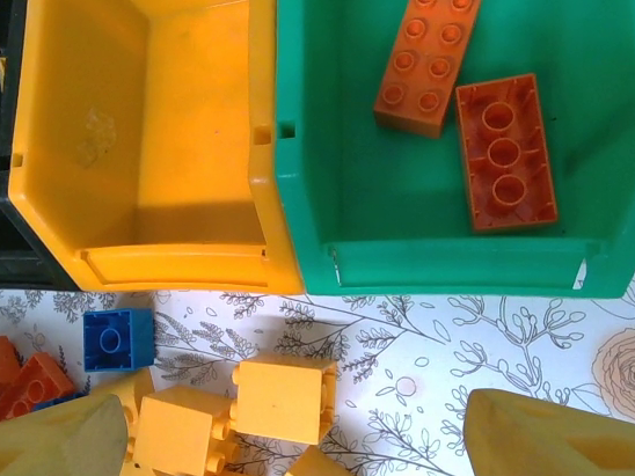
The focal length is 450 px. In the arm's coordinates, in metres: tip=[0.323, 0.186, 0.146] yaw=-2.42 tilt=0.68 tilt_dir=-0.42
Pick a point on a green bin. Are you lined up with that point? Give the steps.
Green bin: pixel (610, 138)
Going straight down, the gripper lands at: (380, 358)
Error right in the picture: about 0.088 m
Error up in the picture: about 0.077 m
Picture right, in the arm's axes = (cos(yaw), sin(yaw)) = (cos(-2.42), sin(-2.42)) = (-0.751, -0.661)
Picture up, in the arm's axes = (-sin(yaw), cos(yaw)) = (0.661, -0.751)
Move = error right * picture right + error up * picture up = 0.088 * (-0.751, -0.661) + 0.077 * (0.661, -0.751) = (-0.015, -0.116) m
Target = tip + move = (0.323, 0.186) + (-0.015, -0.116) = (0.308, 0.070) m
Length of the move = sqrt((-0.015)^2 + (-0.116)^2) = 0.117 m
Lined up (within 0.02 m)? 0.117 >= 0.02, so no
